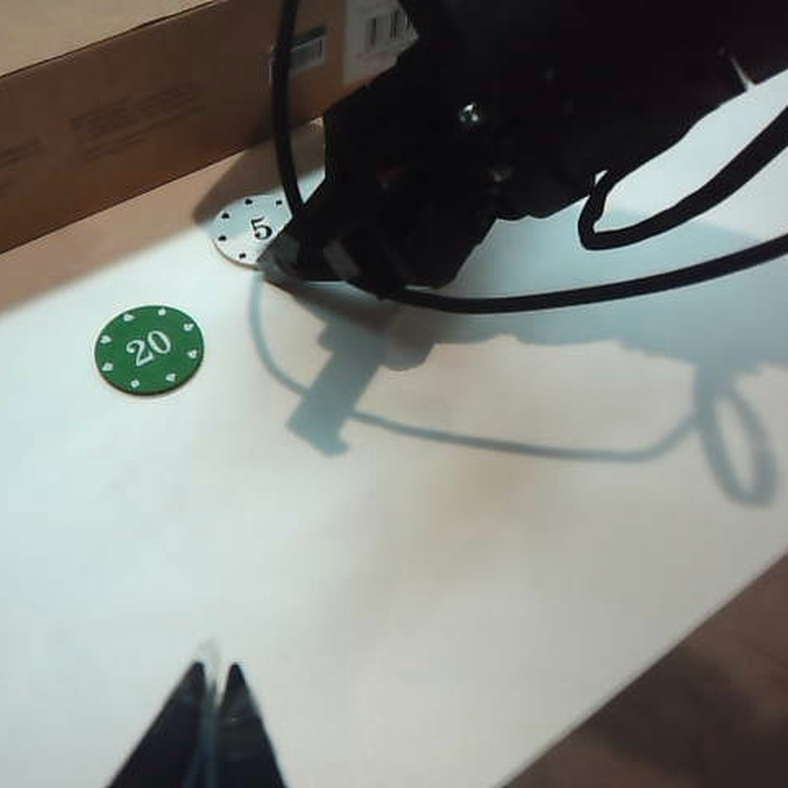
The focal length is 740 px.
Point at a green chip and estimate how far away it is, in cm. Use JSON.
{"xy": [148, 353], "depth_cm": 26.1}
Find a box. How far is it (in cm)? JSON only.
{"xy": [25, 132], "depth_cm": 26.0}
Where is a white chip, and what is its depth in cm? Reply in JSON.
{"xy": [250, 227], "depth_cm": 29.6}
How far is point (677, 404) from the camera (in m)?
0.251
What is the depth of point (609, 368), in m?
0.259
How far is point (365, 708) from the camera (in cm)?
19.9
